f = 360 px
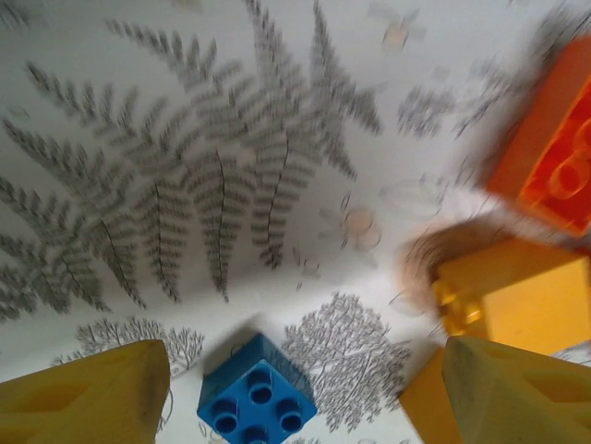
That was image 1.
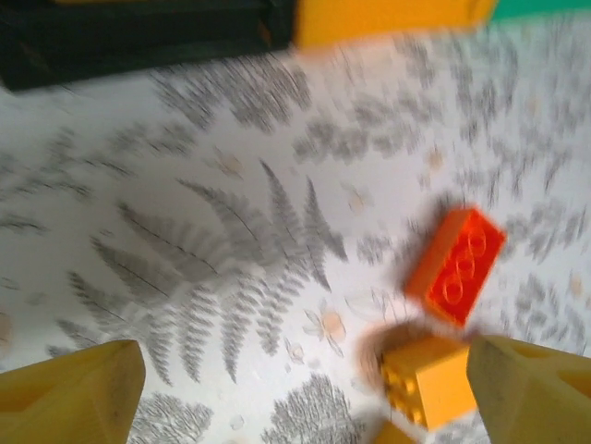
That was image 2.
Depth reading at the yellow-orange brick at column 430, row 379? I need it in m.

approximately 0.180 metres

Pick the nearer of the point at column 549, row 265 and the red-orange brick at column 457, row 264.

the red-orange brick at column 457, row 264

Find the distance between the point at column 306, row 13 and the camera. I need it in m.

approximately 0.158 metres

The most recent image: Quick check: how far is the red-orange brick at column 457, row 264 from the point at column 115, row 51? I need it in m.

approximately 0.196 metres

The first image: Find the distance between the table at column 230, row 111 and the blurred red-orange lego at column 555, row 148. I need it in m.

approximately 0.113 metres

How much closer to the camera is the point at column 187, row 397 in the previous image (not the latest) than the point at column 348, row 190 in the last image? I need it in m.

0.063 metres

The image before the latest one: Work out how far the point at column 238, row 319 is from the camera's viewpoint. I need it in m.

approximately 0.140 metres

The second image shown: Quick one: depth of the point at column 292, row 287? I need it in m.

approximately 0.192 metres

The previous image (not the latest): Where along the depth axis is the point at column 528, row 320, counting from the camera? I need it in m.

approximately 0.121 metres

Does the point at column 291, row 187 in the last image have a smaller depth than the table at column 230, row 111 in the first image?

no

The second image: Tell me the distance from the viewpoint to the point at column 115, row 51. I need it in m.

approximately 0.140 metres

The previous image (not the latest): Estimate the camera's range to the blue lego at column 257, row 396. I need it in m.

approximately 0.127 metres

